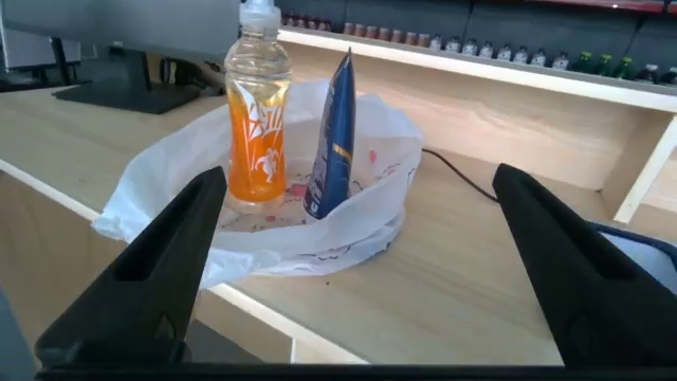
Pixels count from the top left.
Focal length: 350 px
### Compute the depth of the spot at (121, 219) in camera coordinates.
About 23.0 cm

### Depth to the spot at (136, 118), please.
About 62.0 cm

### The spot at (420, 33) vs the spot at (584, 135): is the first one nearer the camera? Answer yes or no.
No

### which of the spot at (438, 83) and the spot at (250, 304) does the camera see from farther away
The spot at (438, 83)

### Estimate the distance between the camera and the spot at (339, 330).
About 26.2 cm

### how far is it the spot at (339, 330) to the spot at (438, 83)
About 47.3 cm

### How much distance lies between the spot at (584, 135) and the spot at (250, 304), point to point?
About 53.3 cm

